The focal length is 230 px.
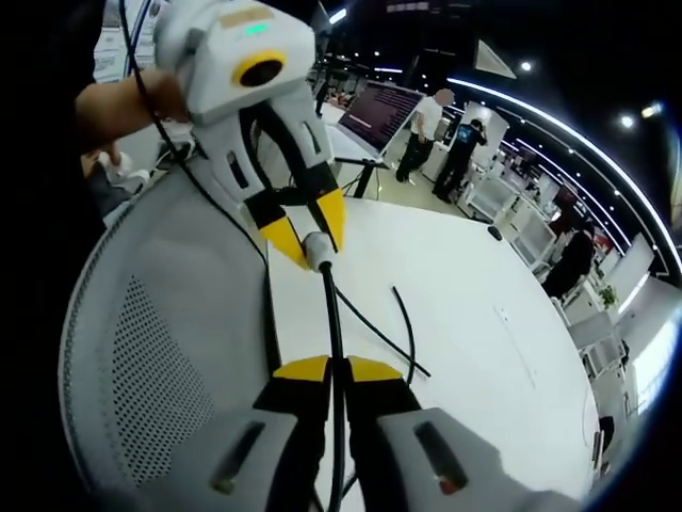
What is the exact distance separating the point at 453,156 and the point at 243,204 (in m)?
3.82

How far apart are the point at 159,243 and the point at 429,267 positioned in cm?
56.2

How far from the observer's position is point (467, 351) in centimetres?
38.3

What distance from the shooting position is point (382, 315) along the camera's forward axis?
395mm

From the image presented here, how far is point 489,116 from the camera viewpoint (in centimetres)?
399.5

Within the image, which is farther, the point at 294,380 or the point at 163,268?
the point at 163,268

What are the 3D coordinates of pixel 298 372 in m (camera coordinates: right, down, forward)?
(-0.018, 0.049, 0.086)

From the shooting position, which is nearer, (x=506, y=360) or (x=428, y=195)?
(x=506, y=360)

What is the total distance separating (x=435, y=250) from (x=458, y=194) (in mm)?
3326

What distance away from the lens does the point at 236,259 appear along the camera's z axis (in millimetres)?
287

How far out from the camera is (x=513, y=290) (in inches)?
24.71

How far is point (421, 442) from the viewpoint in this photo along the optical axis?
0.04 m

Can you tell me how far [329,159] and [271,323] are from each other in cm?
28.2

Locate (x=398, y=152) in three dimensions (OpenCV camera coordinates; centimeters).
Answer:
(123.6, -227.8, 434.3)

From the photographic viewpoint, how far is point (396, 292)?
442mm

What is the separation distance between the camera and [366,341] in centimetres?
34.5

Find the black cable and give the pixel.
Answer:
(331,310)

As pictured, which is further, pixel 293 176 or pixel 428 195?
pixel 428 195
